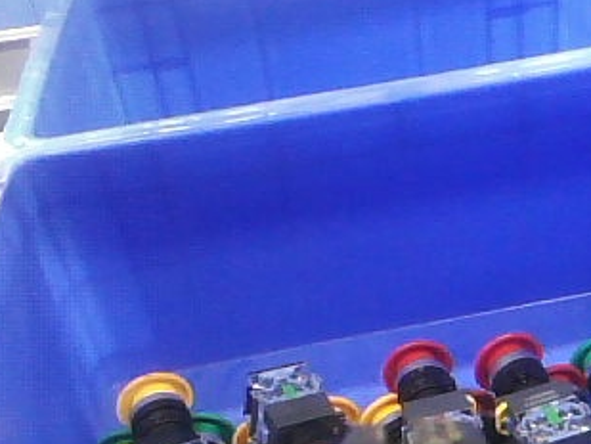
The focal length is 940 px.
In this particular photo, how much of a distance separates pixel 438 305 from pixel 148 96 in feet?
1.224

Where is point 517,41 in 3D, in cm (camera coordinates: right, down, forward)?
(19.7, -16.1, 82.8)

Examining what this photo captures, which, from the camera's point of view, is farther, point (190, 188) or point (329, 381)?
point (329, 381)

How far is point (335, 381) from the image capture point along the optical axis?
55.5 centimetres

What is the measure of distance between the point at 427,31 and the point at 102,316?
0.413 metres

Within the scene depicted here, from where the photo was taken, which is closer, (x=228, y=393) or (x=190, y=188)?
(x=190, y=188)

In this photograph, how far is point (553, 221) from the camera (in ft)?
1.817

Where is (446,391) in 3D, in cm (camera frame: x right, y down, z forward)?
(7.5, 8.5, 46.1)

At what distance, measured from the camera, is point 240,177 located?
52.1 cm

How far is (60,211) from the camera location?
520 millimetres

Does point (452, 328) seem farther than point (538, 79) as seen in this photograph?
Yes

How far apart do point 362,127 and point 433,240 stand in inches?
3.43

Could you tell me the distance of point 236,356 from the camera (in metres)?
0.584

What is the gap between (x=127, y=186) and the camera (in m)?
0.519

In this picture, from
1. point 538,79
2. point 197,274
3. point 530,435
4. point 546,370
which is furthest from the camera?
point 197,274

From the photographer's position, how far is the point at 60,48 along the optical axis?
0.670 m

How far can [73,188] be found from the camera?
0.516m

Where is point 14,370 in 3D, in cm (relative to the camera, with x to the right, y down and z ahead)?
(-12.4, 6.7, 43.6)

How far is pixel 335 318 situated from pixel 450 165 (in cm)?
12.1

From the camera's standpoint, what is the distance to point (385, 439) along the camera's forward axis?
0.350 feet

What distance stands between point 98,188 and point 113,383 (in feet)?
0.418

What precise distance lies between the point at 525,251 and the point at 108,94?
1.256 ft

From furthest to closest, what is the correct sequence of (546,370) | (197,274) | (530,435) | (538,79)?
(197,274) > (538,79) > (546,370) > (530,435)
